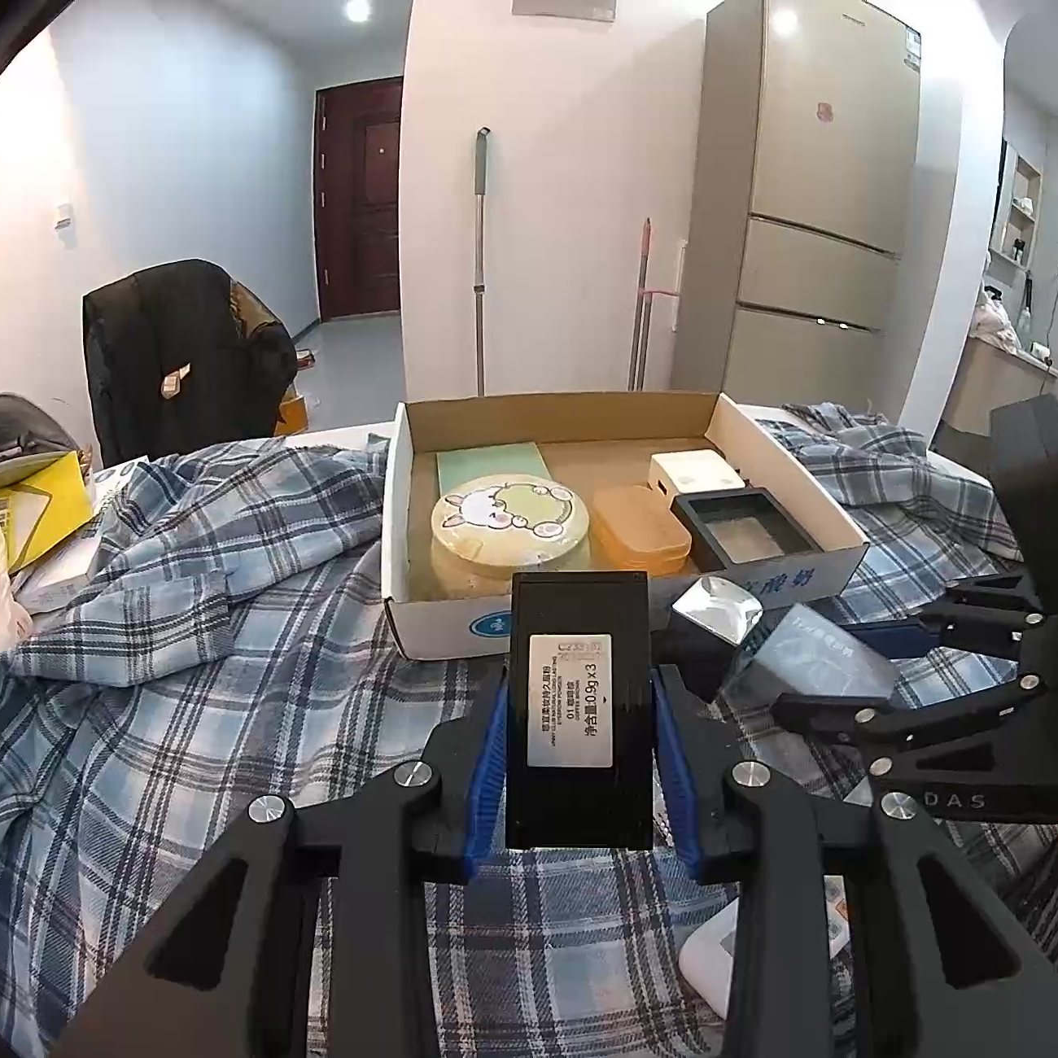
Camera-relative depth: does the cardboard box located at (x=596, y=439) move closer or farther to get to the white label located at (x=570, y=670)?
closer
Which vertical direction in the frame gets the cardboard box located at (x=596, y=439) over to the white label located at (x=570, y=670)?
down
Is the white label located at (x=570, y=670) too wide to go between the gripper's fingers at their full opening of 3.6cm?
no
